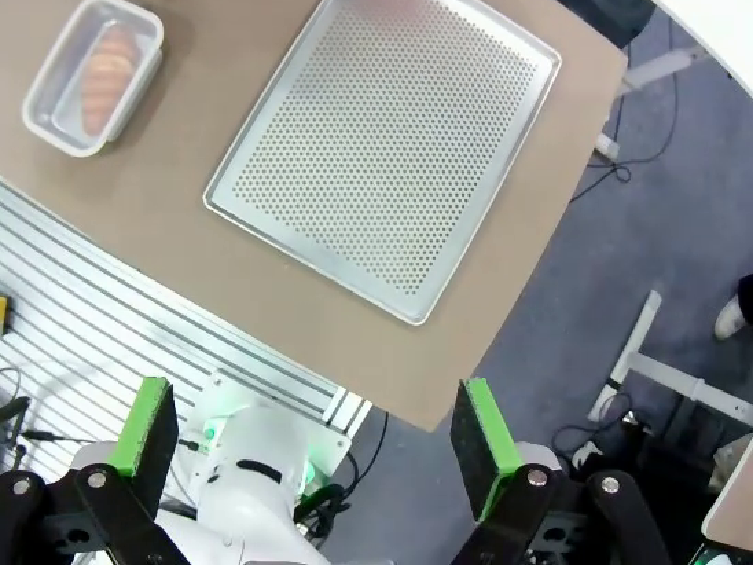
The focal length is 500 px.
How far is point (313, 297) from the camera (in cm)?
59.7
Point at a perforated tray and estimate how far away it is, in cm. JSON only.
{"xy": [366, 165], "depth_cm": 58.9}
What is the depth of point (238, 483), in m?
0.52
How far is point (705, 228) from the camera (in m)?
1.47
